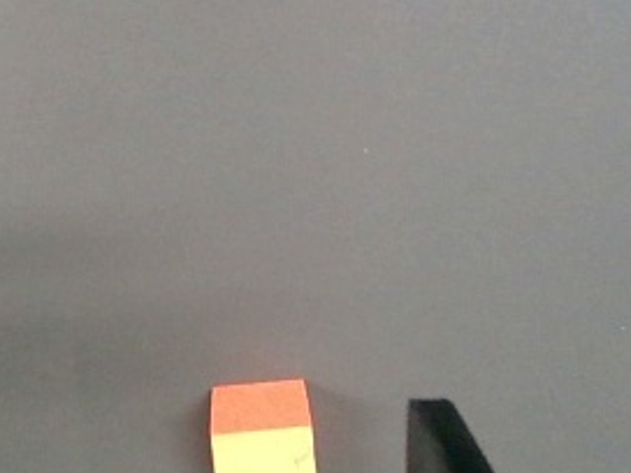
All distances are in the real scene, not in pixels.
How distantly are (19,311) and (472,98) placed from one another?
0.317m

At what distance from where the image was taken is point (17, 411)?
0.595 meters

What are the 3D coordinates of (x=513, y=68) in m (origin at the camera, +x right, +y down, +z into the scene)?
(0.119, -0.103, 0.558)

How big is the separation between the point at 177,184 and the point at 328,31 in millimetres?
133

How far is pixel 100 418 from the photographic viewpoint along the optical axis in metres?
0.602

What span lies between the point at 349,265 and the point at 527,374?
13.8cm

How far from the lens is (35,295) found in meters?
0.572

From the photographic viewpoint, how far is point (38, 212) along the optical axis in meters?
0.555

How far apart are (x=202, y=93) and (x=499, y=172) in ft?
0.624

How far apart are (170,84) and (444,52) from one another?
16.7 cm

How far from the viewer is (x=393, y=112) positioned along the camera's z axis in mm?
559

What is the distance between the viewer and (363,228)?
579 millimetres

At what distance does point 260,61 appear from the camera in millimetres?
541

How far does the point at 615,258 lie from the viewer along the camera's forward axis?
0.601m

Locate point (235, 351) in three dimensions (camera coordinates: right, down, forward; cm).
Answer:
(-5.3, 7.3, 59.6)

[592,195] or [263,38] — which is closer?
[263,38]

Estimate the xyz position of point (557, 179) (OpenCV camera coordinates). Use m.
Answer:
(0.148, -0.037, 0.582)

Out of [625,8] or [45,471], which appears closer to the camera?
[625,8]

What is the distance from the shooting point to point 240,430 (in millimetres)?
558

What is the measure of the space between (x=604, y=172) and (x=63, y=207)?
0.337 meters
